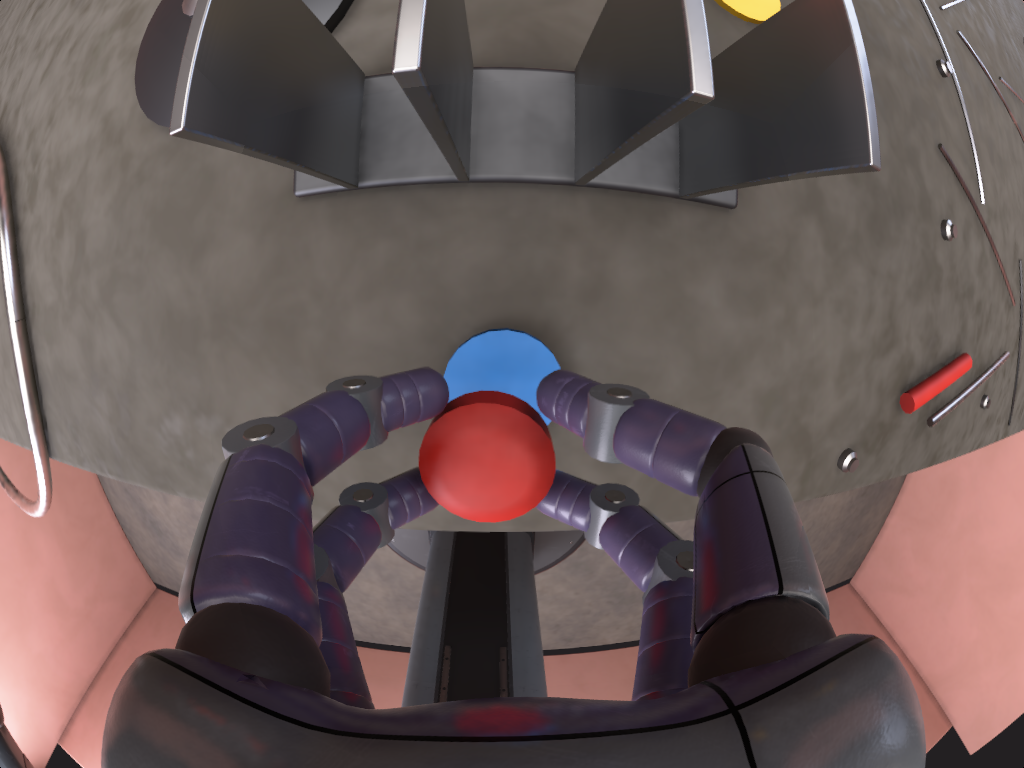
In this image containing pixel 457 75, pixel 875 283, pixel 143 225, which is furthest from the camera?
pixel 875 283

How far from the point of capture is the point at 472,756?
0.019 metres

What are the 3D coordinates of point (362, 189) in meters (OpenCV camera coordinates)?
(-0.083, -0.108, 0.184)

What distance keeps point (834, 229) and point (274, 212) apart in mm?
375

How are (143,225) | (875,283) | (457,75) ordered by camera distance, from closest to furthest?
(457,75) < (143,225) < (875,283)

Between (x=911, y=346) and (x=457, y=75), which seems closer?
(x=457, y=75)

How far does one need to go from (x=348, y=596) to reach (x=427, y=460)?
5.233ft

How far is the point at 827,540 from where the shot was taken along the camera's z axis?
1373mm

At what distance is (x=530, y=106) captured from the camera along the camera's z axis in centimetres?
16.5

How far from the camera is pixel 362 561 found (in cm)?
11.4

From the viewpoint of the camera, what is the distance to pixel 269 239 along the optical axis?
18.9 cm

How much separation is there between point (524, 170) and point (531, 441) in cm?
13.7

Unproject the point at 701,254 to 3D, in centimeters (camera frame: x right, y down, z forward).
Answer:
(11.3, -7.7, 20.2)

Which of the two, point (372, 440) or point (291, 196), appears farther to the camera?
point (291, 196)

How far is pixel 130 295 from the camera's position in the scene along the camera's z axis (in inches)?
7.48

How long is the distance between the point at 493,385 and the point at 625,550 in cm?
12.6

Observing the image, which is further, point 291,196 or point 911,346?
point 911,346

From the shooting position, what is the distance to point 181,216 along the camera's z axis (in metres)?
0.176

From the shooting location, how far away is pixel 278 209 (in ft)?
0.601

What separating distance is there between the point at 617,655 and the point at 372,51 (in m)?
2.062

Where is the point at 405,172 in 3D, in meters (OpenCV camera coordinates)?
(-0.056, -0.110, 0.175)

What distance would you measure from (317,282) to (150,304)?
0.158m

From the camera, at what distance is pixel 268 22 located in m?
0.065
